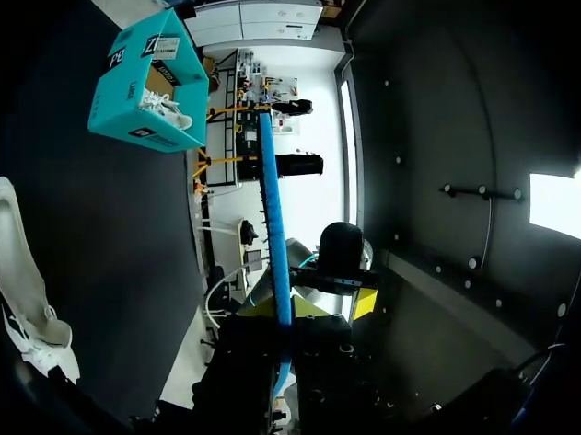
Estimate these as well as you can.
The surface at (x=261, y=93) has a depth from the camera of 2814 millimeters.
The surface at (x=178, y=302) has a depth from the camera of 592 millimeters.
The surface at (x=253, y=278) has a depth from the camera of 3226 millimeters.
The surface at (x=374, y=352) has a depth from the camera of 3387 millimeters.
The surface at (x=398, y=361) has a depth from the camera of 2464 millimeters.
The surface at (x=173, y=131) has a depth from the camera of 376 millimeters.
